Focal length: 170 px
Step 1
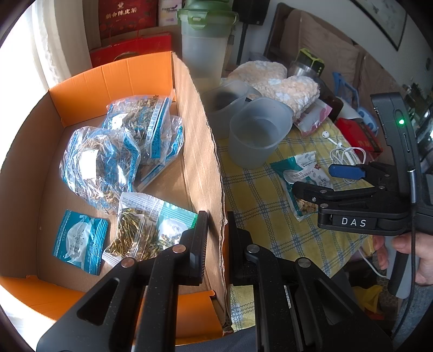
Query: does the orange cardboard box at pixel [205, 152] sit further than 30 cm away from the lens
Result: no
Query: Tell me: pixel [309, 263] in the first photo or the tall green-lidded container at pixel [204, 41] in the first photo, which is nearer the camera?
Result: pixel [309, 263] in the first photo
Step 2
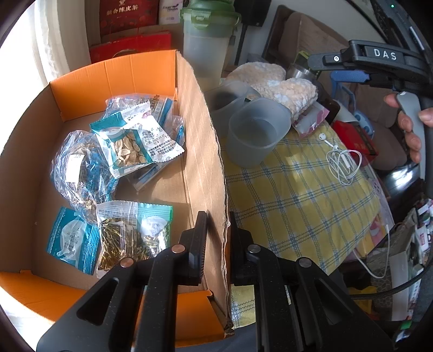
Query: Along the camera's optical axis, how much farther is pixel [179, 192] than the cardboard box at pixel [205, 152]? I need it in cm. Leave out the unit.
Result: 6.4
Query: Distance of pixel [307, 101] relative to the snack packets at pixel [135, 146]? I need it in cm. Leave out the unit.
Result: 26.8
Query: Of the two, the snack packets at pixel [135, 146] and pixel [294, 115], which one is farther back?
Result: pixel [294, 115]
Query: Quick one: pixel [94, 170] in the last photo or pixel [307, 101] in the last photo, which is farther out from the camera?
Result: pixel [307, 101] in the last photo
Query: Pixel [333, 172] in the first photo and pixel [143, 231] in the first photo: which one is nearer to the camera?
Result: pixel [143, 231] in the first photo
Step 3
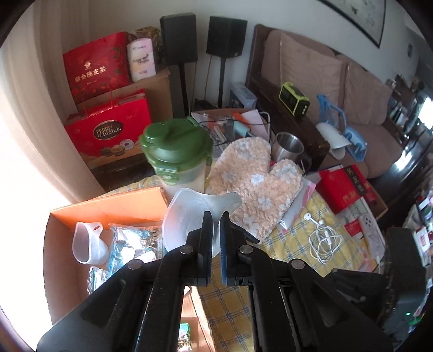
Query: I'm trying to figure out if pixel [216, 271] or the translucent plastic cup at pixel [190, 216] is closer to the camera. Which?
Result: translucent plastic cup at pixel [190, 216]
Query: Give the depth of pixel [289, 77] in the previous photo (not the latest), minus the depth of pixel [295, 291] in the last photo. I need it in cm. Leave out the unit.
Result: 24.6
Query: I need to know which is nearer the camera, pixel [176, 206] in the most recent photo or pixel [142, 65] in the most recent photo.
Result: pixel [176, 206] in the most recent photo
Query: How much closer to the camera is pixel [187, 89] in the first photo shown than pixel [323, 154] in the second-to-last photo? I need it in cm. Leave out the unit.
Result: 9.5
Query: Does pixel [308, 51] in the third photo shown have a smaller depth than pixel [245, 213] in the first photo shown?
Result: no
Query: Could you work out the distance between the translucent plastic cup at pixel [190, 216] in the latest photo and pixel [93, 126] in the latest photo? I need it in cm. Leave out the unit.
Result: 51.7
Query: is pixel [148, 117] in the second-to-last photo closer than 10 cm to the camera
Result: no
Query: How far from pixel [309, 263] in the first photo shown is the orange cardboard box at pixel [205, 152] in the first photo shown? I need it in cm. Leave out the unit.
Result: 9.2
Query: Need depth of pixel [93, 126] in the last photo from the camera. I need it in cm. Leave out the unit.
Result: 43.4
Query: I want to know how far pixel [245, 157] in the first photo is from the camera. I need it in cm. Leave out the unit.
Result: 18.6
